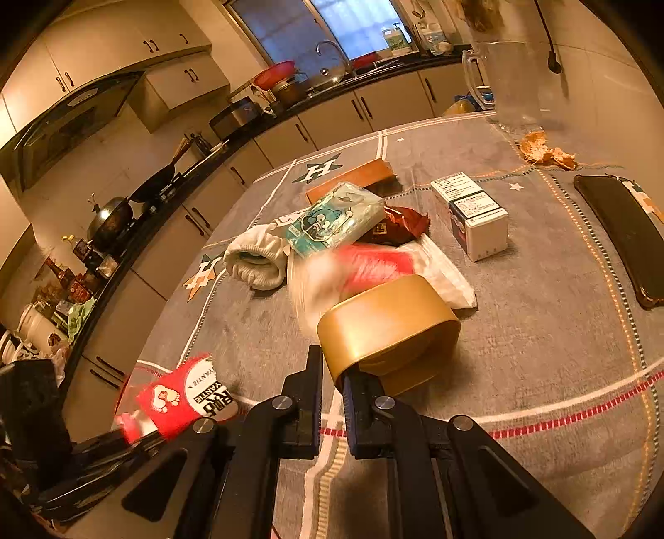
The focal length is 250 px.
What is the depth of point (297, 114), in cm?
125.0
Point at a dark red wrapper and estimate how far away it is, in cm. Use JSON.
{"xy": [399, 224], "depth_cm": 19.5}
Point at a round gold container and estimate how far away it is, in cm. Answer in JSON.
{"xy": [390, 328], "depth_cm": 9.9}
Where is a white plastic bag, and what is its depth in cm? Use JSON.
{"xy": [440, 274], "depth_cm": 16.3}
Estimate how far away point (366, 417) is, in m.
0.074
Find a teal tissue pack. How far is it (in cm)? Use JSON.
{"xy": [336, 220], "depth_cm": 19.7}
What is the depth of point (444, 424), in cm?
6.8
